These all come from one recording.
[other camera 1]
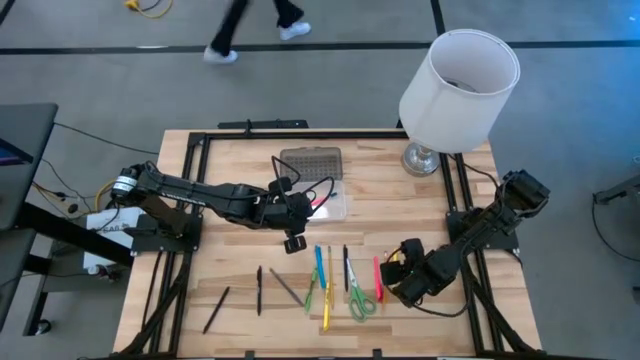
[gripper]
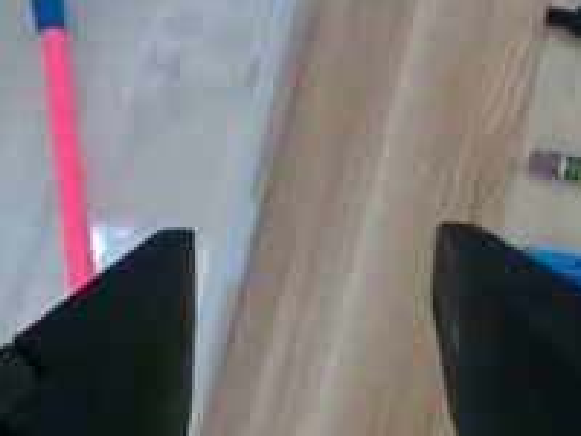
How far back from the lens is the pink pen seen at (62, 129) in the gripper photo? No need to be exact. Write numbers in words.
thirty-two centimetres

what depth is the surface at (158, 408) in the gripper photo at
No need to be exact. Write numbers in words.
eight centimetres

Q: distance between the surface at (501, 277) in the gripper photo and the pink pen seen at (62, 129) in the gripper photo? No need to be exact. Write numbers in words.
twenty-five centimetres

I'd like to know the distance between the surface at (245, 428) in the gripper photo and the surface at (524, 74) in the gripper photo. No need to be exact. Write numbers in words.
fifteen centimetres

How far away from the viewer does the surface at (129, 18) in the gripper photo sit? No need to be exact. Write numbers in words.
thirty-three centimetres

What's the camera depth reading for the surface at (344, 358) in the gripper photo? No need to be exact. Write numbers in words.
thirty-one centimetres

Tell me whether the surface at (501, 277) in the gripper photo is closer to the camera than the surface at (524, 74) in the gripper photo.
yep

